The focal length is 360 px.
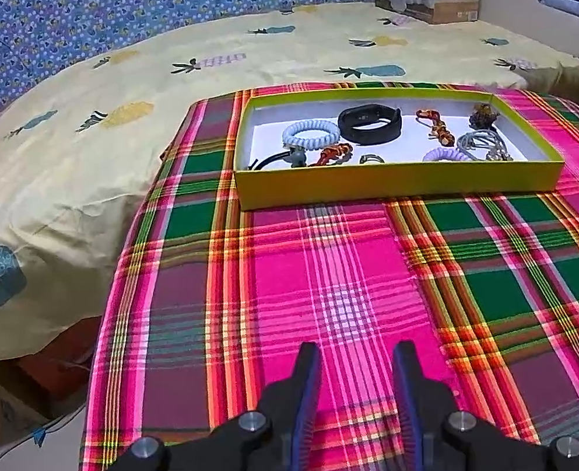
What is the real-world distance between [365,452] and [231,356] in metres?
0.085

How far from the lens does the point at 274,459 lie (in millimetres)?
68

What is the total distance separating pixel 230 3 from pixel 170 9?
23.9 cm

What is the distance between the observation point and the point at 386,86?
0.433m

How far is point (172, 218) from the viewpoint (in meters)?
0.272

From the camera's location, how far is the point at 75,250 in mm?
448

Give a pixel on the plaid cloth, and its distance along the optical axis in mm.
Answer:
(360,279), 212 mm

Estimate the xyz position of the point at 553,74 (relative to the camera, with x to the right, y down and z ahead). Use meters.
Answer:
(0.729, -0.489, 0.751)

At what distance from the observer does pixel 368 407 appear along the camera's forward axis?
0.155 m

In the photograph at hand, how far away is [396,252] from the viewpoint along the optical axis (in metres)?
0.225

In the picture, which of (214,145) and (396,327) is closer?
(396,327)

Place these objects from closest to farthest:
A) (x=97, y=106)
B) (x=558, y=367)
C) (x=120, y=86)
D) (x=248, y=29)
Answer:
(x=558, y=367), (x=97, y=106), (x=120, y=86), (x=248, y=29)

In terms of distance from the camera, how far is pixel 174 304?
0.210m

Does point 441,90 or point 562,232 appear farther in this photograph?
point 441,90

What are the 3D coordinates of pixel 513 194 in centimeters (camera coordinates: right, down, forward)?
(18.9, -3.9, 26.2)

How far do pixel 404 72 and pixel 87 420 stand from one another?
0.792 meters

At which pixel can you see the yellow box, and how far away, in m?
(395, 185), 0.256 m

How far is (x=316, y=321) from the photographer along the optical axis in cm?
19.3

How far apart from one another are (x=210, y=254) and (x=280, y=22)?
122.9 cm
